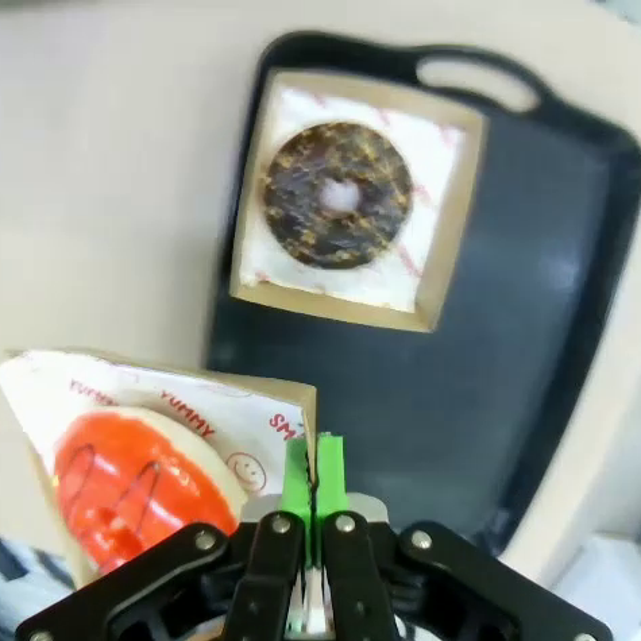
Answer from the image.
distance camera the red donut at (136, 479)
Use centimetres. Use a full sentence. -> The red donut at (136, 479) appears at a camera distance of 14 centimetres.
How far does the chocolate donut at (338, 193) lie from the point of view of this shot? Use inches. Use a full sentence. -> Seen from the camera, the chocolate donut at (338, 193) lies at a depth of 11 inches.
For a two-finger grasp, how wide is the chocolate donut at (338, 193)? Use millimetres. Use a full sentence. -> From the image, the width of the chocolate donut at (338, 193) is estimated at 88 millimetres.
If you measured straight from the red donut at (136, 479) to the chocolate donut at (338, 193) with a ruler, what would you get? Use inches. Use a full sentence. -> The red donut at (136, 479) and the chocolate donut at (338, 193) sit about 8 inches from each other.
